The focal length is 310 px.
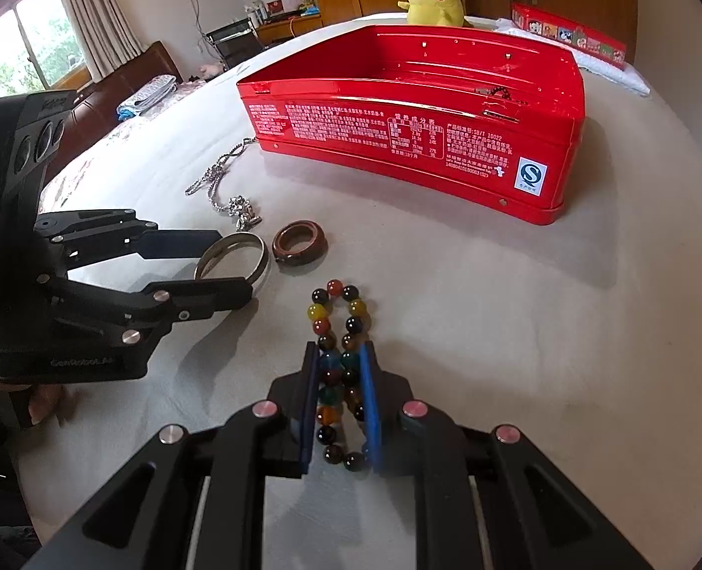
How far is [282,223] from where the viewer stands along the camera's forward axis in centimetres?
18.0

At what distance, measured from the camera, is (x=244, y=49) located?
67.81 inches

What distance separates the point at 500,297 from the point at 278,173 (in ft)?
0.569

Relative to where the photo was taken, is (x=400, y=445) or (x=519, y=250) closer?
(x=400, y=445)

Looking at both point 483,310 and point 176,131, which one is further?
point 176,131

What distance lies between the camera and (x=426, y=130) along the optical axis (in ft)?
0.471

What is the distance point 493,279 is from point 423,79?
0.282m

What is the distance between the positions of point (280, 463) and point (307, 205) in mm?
154

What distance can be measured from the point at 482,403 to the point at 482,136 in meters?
0.121

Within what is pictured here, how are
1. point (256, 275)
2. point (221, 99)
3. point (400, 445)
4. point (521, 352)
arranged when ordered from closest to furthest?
point (400, 445) < point (521, 352) < point (256, 275) < point (221, 99)

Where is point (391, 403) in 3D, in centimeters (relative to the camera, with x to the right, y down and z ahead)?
(1.2, 3.3, 8.1)

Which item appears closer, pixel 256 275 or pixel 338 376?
pixel 338 376

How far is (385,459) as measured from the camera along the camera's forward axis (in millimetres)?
63

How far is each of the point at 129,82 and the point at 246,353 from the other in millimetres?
2750

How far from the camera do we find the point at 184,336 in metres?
0.143

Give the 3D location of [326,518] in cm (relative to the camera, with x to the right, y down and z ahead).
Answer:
(-0.8, 8.5, 8.7)

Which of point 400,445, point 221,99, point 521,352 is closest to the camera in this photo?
point 400,445

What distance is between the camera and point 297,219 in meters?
0.178

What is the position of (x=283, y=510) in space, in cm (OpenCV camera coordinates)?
(-2.5, 8.6, 9.0)

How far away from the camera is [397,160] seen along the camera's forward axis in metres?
0.172

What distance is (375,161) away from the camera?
182 mm

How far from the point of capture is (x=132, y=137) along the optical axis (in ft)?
1.332

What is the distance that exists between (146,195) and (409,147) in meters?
0.255
